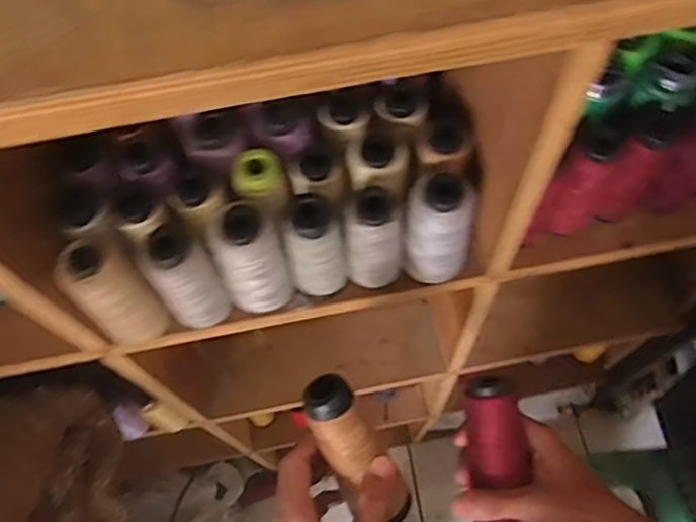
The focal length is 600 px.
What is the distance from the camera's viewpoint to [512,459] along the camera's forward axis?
42.3 centimetres

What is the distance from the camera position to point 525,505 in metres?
0.413

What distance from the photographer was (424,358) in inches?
31.54

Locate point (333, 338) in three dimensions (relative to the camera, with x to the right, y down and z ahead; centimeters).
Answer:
(-2.0, 10.3, 79.8)

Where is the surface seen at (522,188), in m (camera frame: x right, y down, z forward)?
(0.113, -0.047, 0.388)

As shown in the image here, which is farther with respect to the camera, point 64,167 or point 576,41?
point 64,167

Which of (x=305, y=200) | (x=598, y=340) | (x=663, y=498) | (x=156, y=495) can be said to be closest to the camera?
(x=305, y=200)

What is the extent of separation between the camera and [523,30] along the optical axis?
259 mm

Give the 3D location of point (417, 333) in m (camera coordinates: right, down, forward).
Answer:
(0.094, 0.099, 0.815)

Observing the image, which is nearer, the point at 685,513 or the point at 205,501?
the point at 685,513

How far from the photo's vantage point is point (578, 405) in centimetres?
134.6

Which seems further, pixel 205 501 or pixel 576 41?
pixel 205 501

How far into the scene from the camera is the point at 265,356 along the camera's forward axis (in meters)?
0.811

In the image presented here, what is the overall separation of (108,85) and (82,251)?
0.187 metres

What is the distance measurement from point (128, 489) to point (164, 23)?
3.310 feet

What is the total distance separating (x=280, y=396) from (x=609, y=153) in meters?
0.542

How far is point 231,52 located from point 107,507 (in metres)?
0.504

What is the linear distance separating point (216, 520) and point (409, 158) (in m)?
0.980

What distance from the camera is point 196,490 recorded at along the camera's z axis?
1170 mm

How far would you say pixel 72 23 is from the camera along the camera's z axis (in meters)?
0.260

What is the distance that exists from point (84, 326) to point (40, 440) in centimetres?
13.8

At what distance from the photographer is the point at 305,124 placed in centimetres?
45.7

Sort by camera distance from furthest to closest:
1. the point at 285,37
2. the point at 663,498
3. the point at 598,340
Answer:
1. the point at 663,498
2. the point at 598,340
3. the point at 285,37
